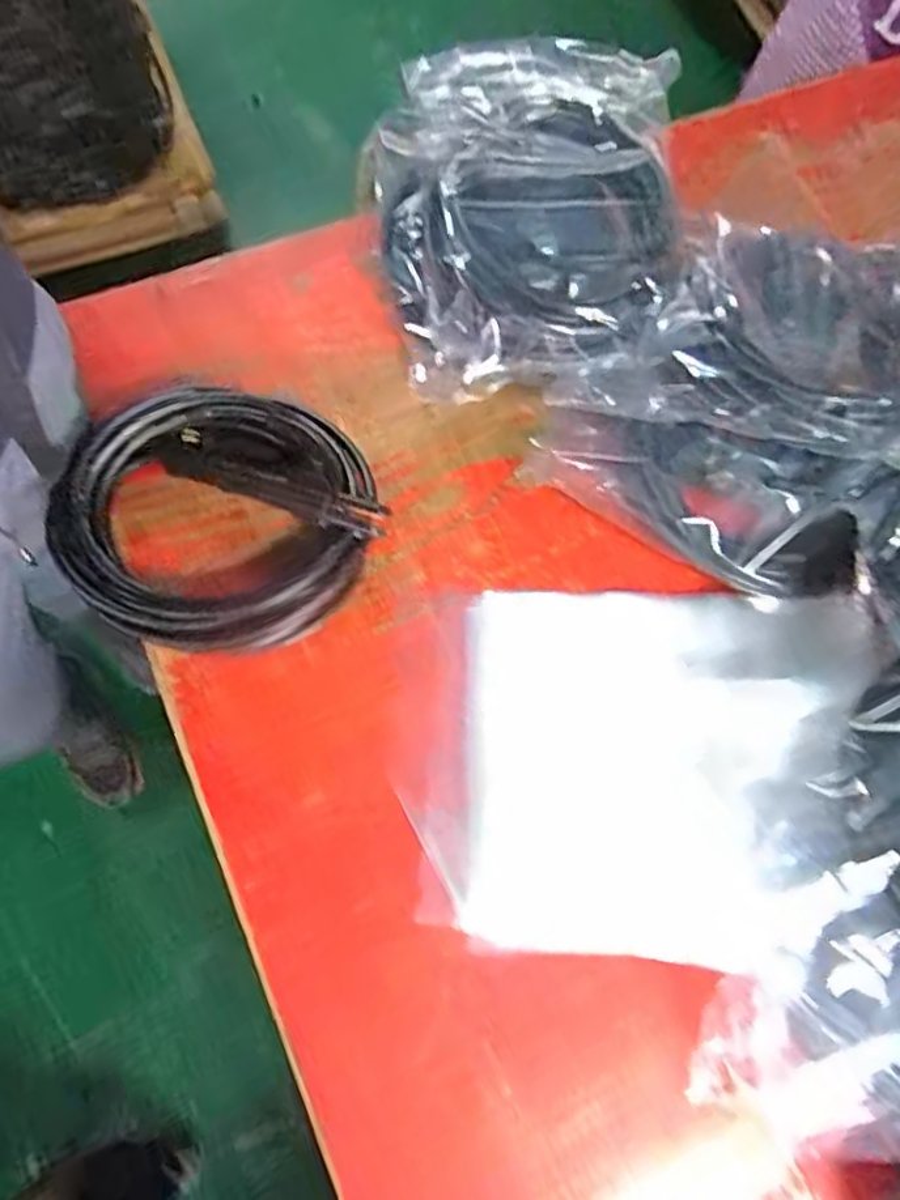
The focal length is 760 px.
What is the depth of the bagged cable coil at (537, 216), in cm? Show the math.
Edge pixels: (521, 37), (521, 384)
Real size ~ 30.9 cm
Apparent size = 384 - 37 = 347 px
Depth = focal length * real size / apparent size = 760 * 30.9 / 347 = 67.7 cm
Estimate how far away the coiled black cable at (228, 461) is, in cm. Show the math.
Edge pixels: (46, 513), (388, 513)
Real size ~ 27.8 cm
Apparent size = 388 - 46 = 342 px
Depth = focal length * real size / apparent size = 760 * 27.8 / 342 = 61.8 cm
